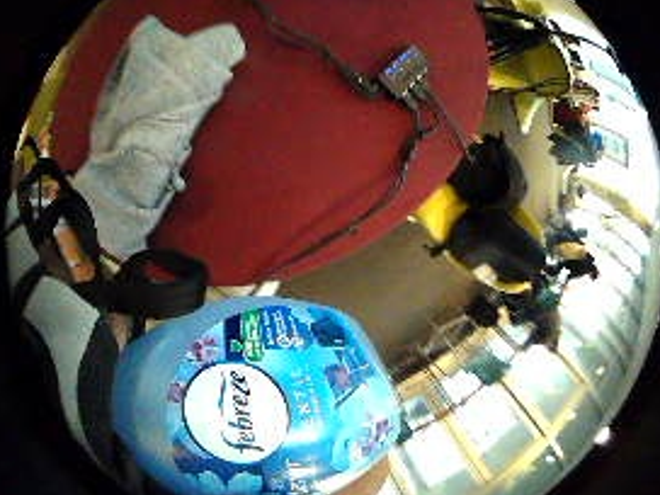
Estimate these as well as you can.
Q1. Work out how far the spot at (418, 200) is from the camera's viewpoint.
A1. About 0.264 metres.

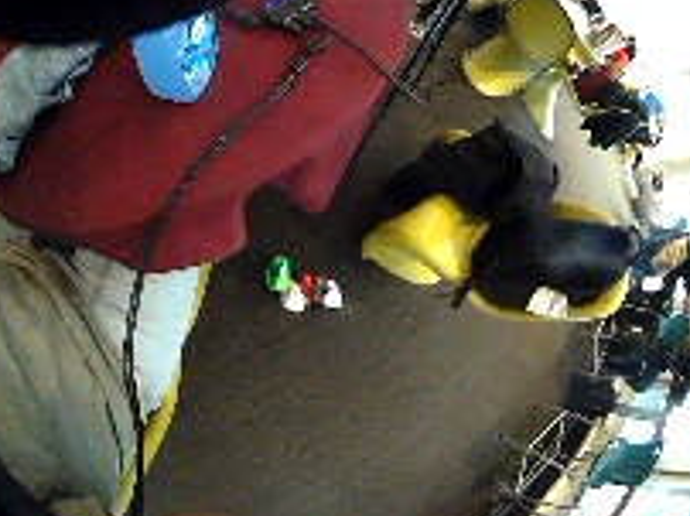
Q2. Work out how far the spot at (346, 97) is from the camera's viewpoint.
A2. About 0.283 metres.

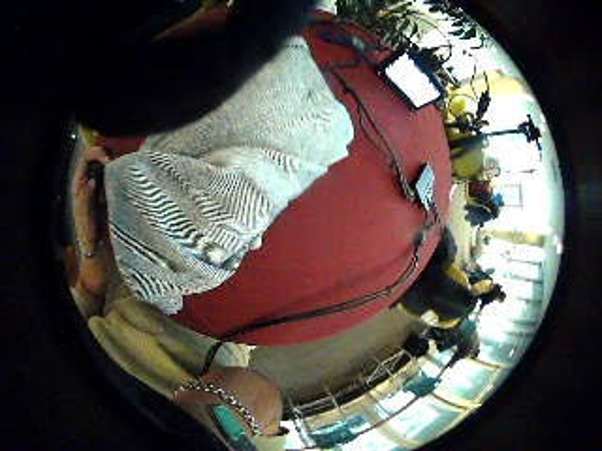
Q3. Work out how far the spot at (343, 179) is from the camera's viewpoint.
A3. About 0.185 metres.

